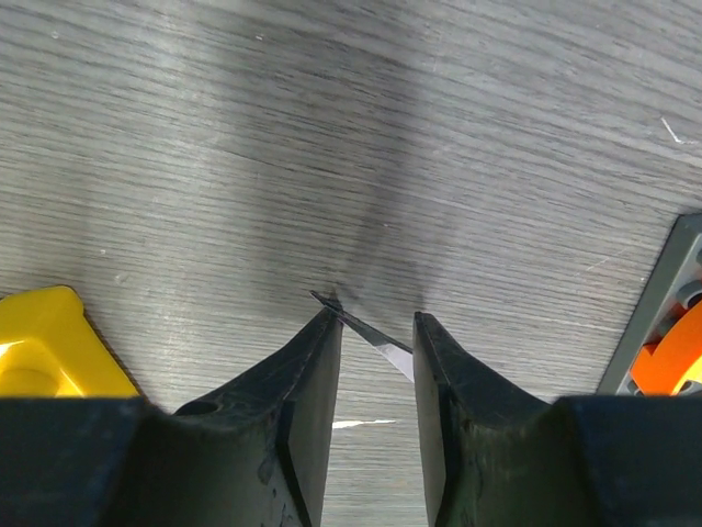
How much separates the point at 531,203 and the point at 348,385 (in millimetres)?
92

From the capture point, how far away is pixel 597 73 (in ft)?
0.359

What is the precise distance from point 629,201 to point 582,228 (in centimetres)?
1.5

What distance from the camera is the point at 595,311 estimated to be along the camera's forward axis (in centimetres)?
16.2

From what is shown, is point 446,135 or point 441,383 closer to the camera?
point 441,383

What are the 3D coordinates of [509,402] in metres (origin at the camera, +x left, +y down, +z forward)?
(-0.026, 0.022, 0.074)

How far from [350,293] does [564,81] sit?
82 millimetres

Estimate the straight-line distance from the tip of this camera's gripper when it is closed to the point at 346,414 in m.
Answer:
0.056

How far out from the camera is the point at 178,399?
0.557 feet

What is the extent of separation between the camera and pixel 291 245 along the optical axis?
0.437ft

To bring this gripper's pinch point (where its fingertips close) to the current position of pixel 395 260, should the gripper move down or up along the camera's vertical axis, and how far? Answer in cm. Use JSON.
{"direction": "up", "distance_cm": 1.8}

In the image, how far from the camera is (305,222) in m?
0.129

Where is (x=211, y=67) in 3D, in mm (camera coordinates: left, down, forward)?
(30, -42, 103)

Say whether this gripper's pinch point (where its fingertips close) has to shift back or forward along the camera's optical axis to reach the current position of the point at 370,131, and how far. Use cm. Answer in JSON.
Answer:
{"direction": "back", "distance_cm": 3.5}

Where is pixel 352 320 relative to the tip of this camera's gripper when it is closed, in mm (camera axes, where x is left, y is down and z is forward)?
(7, 1, 1)

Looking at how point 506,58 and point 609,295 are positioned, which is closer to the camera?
point 506,58

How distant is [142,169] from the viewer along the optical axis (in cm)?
11.6

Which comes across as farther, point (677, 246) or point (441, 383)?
point (677, 246)

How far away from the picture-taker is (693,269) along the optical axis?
13.9 centimetres

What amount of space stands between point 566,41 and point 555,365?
0.398 feet

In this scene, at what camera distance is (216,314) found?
0.481 ft

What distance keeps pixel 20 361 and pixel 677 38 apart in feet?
0.599

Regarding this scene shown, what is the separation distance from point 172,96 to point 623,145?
0.113m

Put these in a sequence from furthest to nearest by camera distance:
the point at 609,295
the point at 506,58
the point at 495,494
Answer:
the point at 609,295
the point at 506,58
the point at 495,494

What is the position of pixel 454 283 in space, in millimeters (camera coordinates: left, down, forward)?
(-33, 6, 148)

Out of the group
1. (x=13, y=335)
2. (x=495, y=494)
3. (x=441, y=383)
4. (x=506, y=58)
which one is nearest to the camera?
(x=495, y=494)

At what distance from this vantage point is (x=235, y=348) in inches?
6.16
